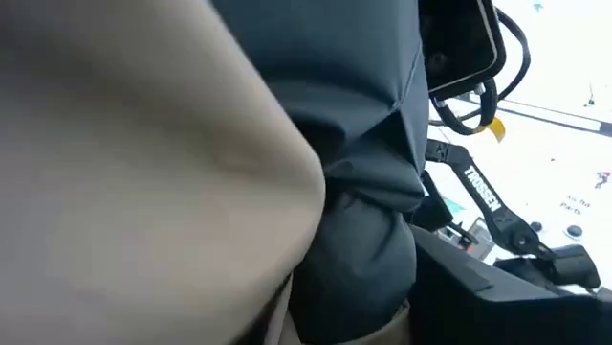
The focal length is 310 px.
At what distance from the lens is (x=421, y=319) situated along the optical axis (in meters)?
0.078

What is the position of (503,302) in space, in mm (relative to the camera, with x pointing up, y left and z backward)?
(-22, -34, -54)

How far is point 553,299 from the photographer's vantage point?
0.149ft

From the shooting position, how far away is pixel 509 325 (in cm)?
5.3

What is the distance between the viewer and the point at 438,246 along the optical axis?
0.079 m

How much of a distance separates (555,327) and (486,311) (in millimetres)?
14

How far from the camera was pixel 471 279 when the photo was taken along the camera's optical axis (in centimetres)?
6.4

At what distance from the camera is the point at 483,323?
2.32 inches

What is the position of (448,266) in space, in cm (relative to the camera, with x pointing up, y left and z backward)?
(-2.1, -3.2, -7.0)

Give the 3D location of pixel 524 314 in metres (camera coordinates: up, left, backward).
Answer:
(-0.023, -0.035, -0.050)

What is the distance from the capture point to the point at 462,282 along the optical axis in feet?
0.213

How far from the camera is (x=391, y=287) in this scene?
0.071 metres

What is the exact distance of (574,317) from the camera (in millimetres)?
42
